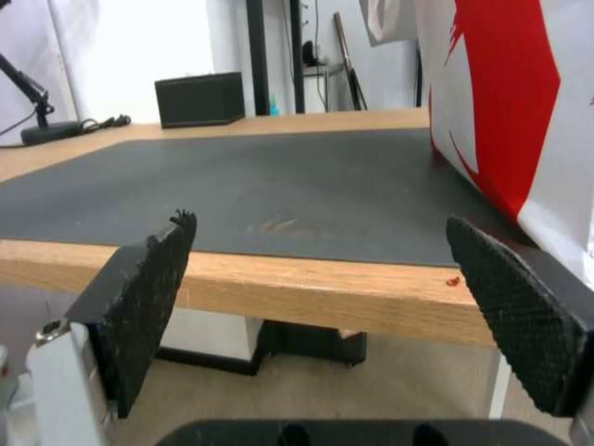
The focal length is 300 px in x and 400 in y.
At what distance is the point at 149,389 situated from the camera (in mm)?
1200

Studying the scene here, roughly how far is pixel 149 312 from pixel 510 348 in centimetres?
10.9

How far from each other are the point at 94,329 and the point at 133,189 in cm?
39.0

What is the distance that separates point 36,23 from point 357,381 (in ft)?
4.621

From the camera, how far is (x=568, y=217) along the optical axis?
6.65 inches

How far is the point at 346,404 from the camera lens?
3.529 ft

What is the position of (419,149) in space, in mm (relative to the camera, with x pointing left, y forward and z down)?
(-180, 442, -78)

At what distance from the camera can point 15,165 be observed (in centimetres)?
63.6

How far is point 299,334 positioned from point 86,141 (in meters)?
0.910

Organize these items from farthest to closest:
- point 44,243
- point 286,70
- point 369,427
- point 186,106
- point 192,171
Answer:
point 286,70 → point 186,106 → point 192,171 → point 44,243 → point 369,427

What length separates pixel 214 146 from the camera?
1.923ft

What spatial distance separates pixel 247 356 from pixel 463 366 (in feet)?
2.732

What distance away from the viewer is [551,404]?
76mm

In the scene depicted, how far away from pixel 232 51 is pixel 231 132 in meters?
0.406

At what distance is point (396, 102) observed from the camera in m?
2.803

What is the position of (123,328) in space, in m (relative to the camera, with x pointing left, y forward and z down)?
(0.046, 0.079, 0.021)

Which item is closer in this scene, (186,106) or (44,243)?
(44,243)

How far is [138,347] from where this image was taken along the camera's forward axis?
0.086 metres

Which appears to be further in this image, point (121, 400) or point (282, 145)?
point (282, 145)

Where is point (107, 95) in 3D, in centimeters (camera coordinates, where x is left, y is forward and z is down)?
(63.6, 101.1, -31.5)

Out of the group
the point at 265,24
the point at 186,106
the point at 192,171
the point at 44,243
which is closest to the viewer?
the point at 44,243

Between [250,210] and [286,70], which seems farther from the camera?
[286,70]

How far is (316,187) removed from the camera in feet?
1.177
